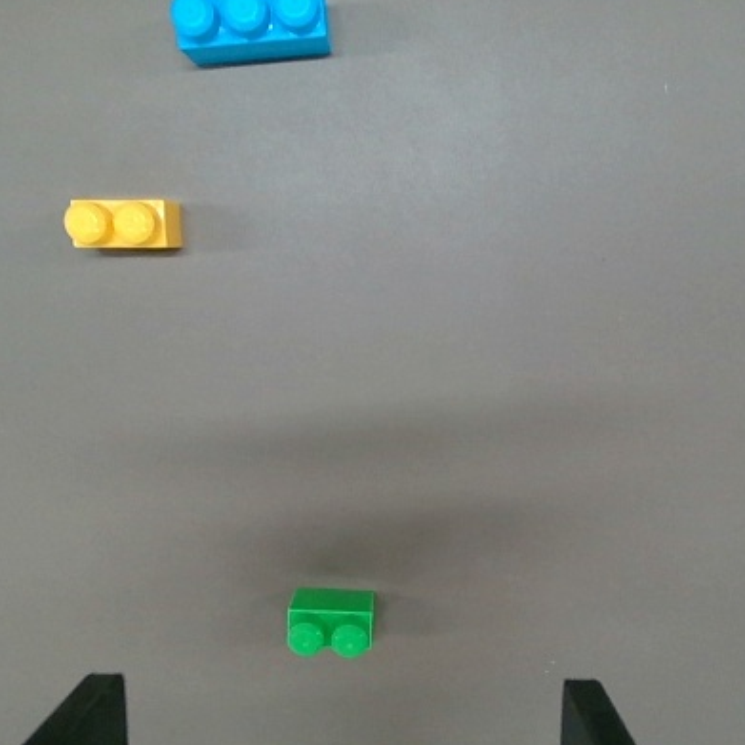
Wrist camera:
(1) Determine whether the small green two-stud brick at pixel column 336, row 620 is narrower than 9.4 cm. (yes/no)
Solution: Yes.
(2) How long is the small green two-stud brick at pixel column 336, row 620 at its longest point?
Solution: Looks like 6.1 cm.
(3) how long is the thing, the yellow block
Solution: close to 7.2 cm
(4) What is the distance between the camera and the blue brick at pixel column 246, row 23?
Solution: That's 44.3 cm.
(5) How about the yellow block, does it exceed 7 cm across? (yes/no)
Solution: No.
